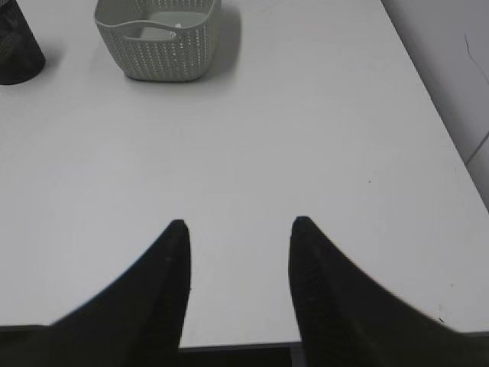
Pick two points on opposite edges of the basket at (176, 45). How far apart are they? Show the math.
Real size: about 14.0 cm
Edge pixels: (104, 40), (217, 40)
Apparent size = 217 - 104 = 113 px
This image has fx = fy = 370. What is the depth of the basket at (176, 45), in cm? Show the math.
Distance from the camera = focal length * real size / apparent size = 370 * 14.0 / 113 = 45.8 cm
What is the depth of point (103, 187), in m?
0.41
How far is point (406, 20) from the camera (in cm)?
58.5
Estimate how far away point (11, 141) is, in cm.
45.4
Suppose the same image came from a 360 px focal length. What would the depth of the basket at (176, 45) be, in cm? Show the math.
Distance from the camera = focal length * real size / apparent size = 360 * 14.0 / 113 = 44.6 cm
